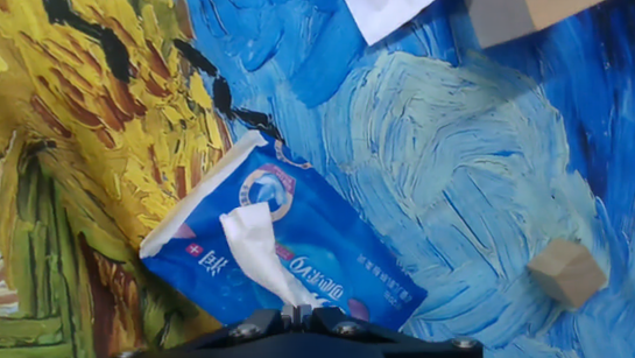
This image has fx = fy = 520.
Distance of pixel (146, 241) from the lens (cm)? approximately 28.3 cm
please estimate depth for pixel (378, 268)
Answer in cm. approximately 29.7 cm
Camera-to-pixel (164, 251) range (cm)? approximately 28.0 cm
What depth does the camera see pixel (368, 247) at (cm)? approximately 29.9 cm
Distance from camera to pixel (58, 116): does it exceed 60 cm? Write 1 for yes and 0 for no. 0
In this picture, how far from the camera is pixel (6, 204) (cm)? approximately 29.1 cm
